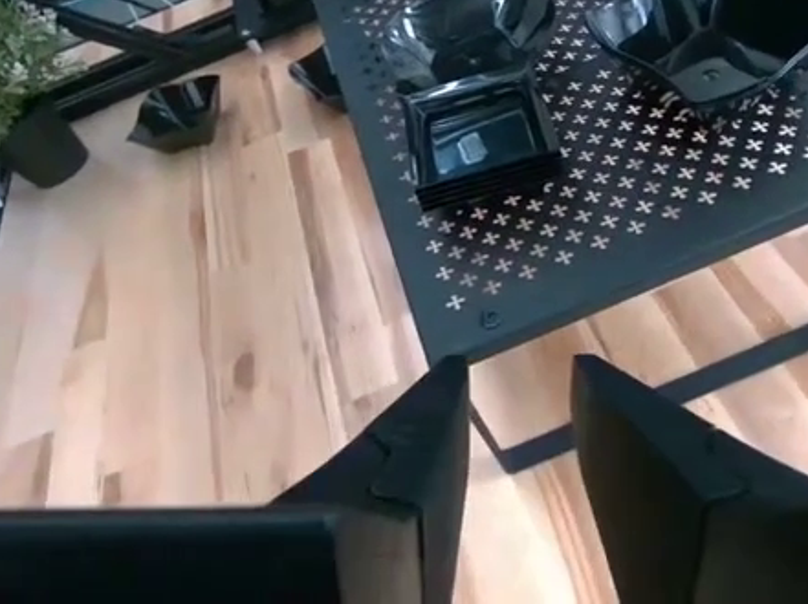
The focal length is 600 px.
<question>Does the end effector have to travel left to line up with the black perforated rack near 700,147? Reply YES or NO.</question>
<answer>NO</answer>
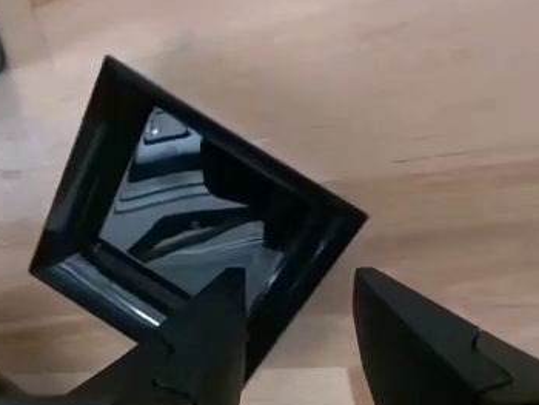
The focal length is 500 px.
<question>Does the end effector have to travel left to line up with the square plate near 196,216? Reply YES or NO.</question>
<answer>YES</answer>
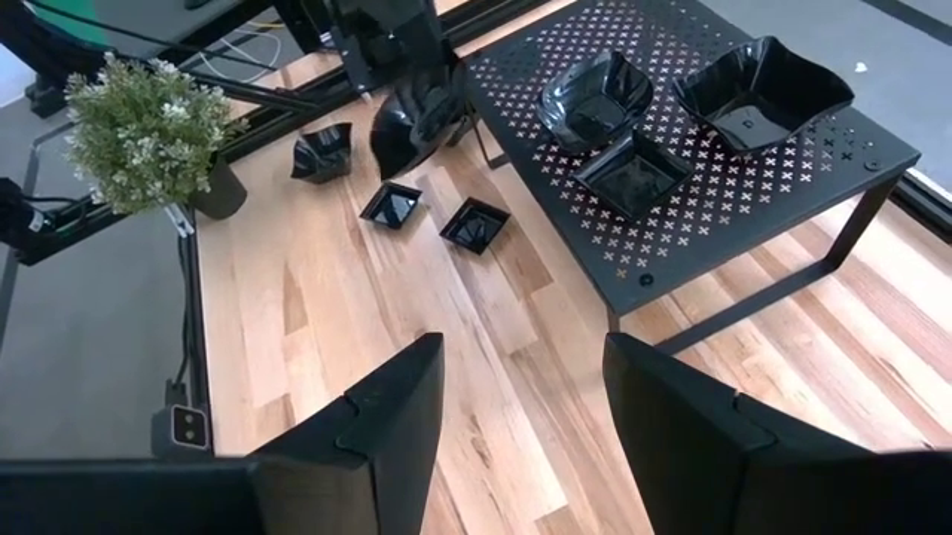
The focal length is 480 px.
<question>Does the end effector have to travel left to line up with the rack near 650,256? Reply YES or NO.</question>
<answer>NO</answer>
